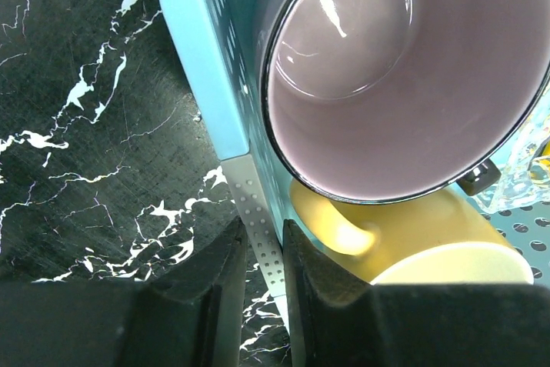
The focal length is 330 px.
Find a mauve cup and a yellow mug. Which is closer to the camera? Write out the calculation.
Mauve cup: pixel (403, 81), depth ≈ 15.7 cm
Yellow mug: pixel (423, 240), depth ≈ 12.6 cm
Comparison: 12.6 < 15.7
Closer to the camera: yellow mug
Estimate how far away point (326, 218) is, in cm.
12.9
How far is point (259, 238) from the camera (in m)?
0.13
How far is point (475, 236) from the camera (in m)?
0.12
